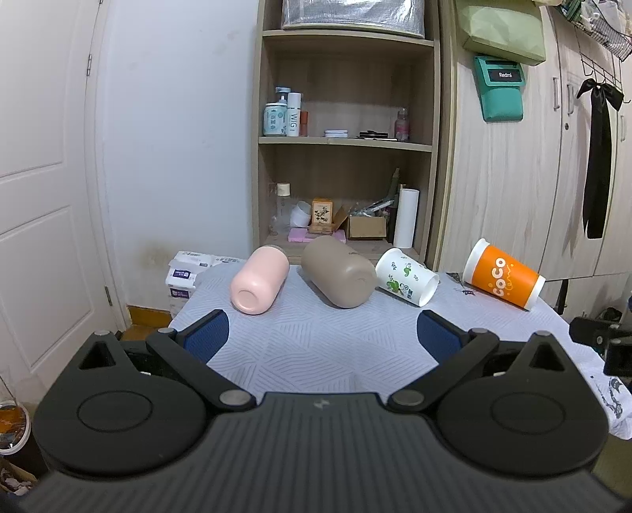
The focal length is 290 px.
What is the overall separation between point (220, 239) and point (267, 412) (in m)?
1.239

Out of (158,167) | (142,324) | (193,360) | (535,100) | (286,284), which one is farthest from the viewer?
(142,324)

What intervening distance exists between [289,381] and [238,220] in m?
0.992

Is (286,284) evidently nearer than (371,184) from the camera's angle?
Yes

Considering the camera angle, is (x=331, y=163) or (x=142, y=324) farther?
(x=142, y=324)

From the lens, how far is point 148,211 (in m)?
1.183

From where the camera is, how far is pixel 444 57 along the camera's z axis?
0.633 metres

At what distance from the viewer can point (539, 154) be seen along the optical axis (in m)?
0.653

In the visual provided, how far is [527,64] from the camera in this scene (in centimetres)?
51.8

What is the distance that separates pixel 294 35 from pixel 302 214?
579 mm

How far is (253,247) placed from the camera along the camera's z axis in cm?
85.2

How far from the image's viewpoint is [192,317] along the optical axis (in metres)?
0.359

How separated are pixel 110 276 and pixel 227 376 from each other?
135.5cm

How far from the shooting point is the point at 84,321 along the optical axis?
1003 millimetres

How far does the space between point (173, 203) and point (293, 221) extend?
58.7 centimetres

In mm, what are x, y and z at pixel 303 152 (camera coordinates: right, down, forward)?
(-60, -329, 1019)

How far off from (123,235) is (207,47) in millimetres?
961

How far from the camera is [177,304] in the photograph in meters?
0.988

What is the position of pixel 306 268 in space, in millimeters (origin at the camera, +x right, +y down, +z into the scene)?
(-22, 37, 451)

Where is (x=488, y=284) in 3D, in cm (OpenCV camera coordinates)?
(28.1, 6.7, 43.2)

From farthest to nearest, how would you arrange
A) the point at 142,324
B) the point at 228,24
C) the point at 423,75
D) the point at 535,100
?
the point at 142,324 → the point at 228,24 → the point at 423,75 → the point at 535,100

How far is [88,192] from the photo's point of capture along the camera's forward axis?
1.031 m
